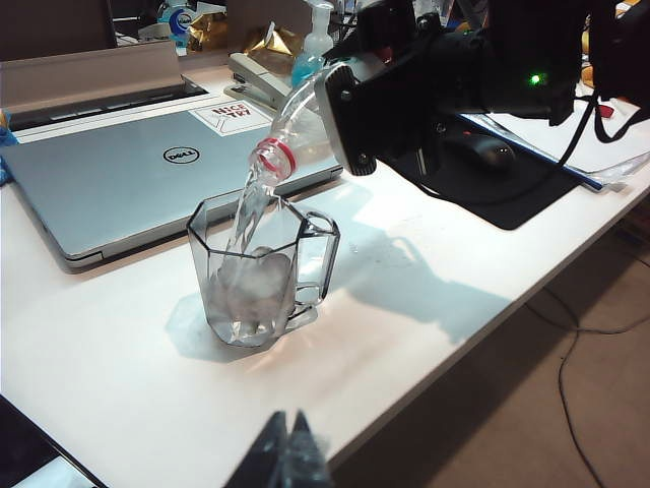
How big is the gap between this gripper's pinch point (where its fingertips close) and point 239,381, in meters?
0.256

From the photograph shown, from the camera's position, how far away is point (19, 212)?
18.03 inches

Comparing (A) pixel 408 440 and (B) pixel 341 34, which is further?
(A) pixel 408 440

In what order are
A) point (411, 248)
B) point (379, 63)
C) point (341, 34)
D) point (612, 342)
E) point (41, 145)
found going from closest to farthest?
point (379, 63) < point (411, 248) < point (41, 145) < point (341, 34) < point (612, 342)

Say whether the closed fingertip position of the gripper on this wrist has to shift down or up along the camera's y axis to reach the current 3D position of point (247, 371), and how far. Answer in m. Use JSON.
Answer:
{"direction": "down", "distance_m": 0.056}

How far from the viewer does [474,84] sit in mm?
318

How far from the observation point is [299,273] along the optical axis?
36.8 centimetres

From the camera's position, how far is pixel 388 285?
43.4 centimetres

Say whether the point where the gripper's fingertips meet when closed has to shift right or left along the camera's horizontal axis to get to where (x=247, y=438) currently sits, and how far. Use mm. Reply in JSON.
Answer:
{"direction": "left", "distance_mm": 47}

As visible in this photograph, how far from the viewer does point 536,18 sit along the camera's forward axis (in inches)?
10.73

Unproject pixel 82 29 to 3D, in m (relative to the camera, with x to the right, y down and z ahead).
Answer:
(-0.367, -0.315, 0.677)

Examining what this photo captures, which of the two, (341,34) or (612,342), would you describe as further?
(612,342)

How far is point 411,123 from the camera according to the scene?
34.4 cm

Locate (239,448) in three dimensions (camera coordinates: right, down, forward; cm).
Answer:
(-6.1, 13.1, 29.8)

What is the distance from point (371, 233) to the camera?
1.625 feet

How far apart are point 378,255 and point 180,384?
0.738 ft

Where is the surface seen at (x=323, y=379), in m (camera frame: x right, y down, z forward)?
(-0.008, 0.101, 0.345)

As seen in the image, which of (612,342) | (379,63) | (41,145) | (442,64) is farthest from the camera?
(612,342)

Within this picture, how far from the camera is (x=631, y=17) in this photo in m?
0.266

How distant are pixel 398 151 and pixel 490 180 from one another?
287 millimetres

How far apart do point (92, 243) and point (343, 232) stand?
0.237 metres

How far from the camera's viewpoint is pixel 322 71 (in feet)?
1.020

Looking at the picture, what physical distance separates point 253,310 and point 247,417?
7.2 centimetres

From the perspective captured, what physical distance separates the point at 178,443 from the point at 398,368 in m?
0.166

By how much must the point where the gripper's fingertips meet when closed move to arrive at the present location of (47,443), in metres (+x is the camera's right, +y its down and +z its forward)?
(-0.163, 0.081, 0.182)

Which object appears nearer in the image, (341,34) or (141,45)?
(141,45)

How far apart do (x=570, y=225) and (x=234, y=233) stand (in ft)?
1.335
